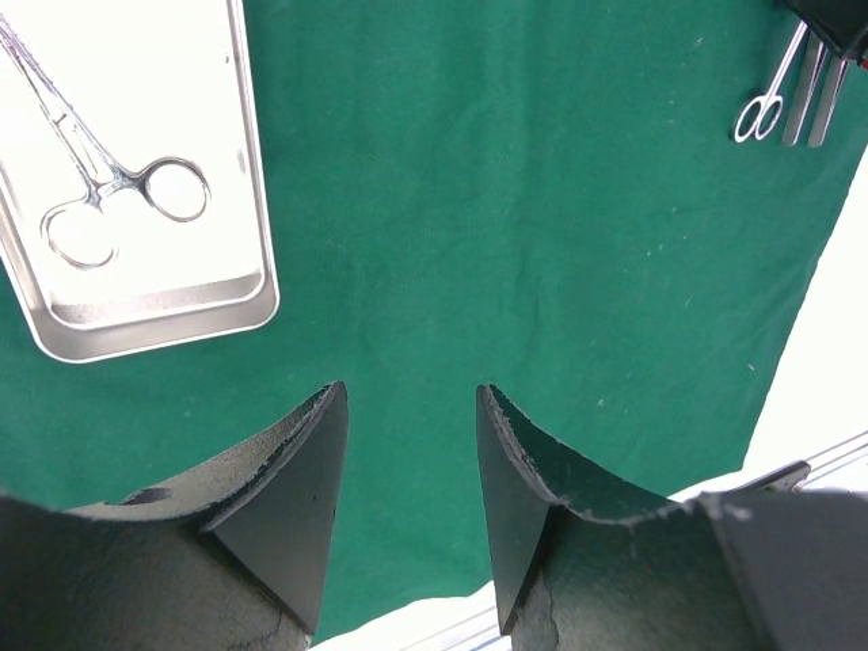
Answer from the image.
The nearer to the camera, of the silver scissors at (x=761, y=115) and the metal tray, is the metal tray.
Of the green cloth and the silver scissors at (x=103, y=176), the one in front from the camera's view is the silver scissors.
